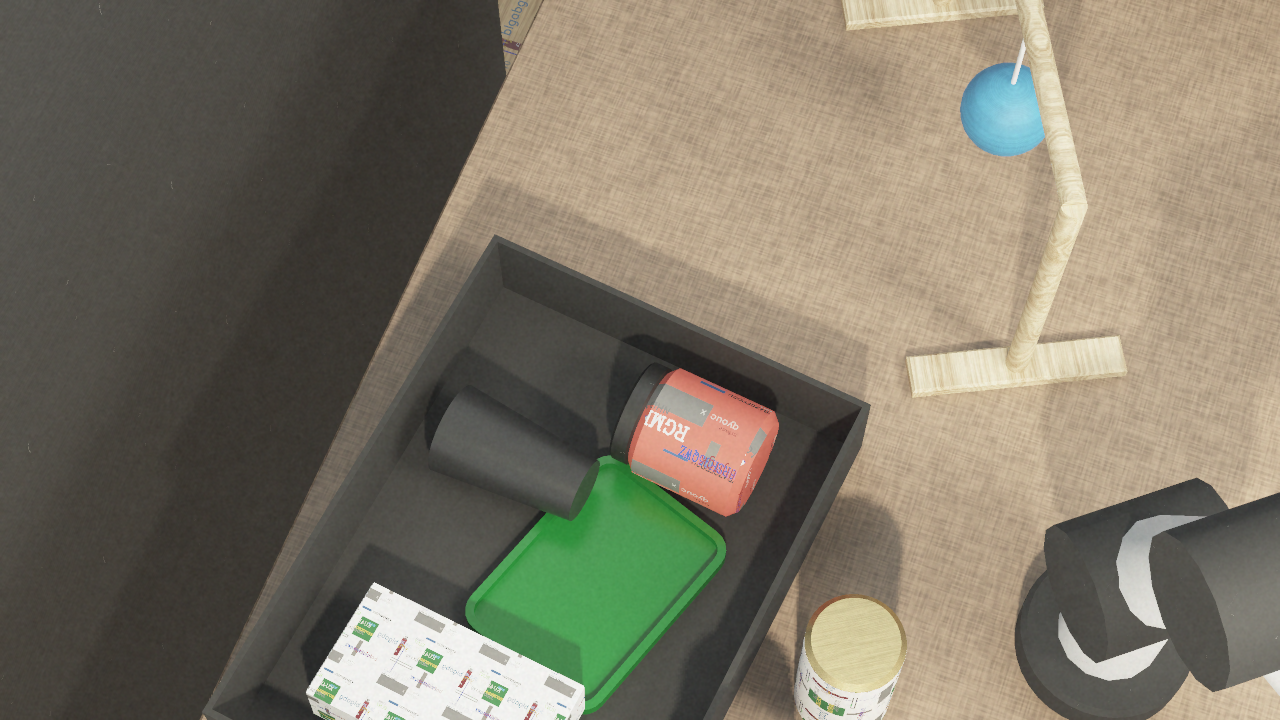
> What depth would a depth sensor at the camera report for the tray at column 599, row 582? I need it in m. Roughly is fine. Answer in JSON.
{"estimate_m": 1.5}
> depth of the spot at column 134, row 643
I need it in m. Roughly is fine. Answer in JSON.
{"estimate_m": 2.0}
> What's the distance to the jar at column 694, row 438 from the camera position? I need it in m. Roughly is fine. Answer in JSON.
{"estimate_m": 1.5}
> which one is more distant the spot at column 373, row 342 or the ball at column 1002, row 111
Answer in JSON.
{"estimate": "spot at column 373, row 342"}
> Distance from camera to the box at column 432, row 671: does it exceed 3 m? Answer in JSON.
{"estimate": false}
